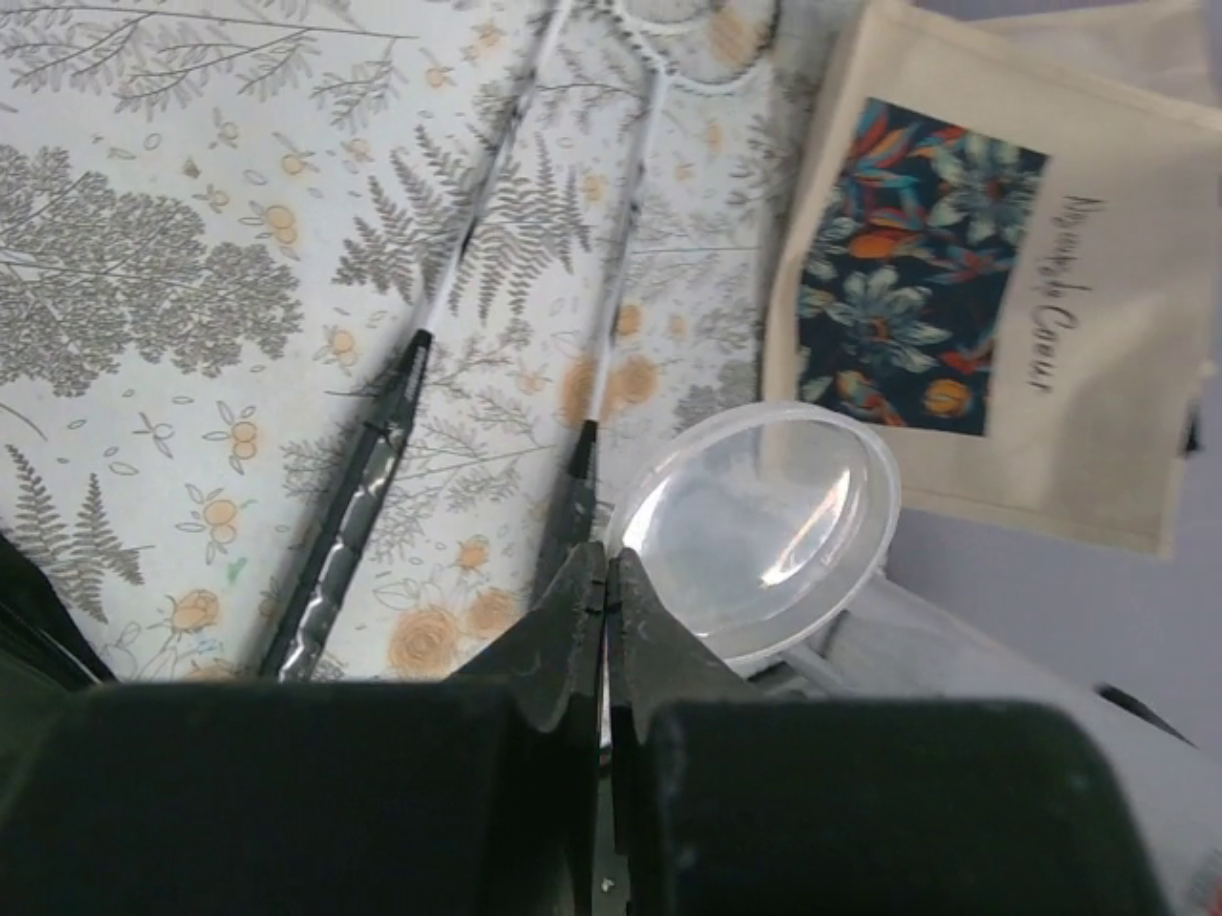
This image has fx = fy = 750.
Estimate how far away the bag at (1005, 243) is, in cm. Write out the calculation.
Real size ≈ 30.5 cm
Endpoints: (951, 513), (1043, 57)
Size in the image = √((1043 − 951)² + (513 − 57)²) = 465 px
Distance from the camera = focal length × real size / size in the image = 750 × 30.5 / 465 = 49.2 cm
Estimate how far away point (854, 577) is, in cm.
17.1
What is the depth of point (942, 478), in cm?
49.5
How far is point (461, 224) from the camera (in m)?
0.383
